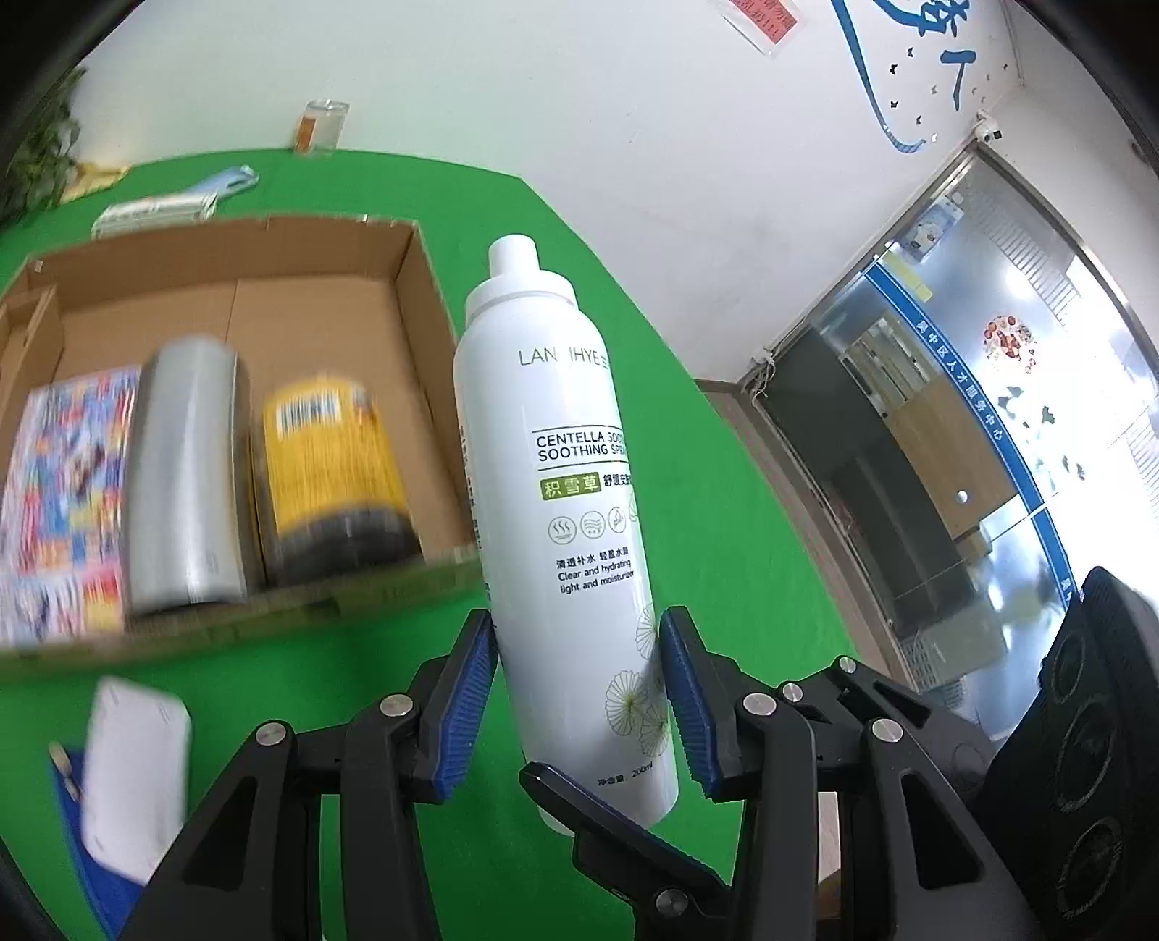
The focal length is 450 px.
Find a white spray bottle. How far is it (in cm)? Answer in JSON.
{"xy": [558, 492], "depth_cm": 9.8}
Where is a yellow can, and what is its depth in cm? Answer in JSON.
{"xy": [334, 463], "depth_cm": 18.8}
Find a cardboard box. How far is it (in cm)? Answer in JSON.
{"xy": [406, 289], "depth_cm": 36.4}
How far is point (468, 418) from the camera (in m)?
0.106
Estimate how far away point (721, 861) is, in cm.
24.4
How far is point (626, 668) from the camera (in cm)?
9.9
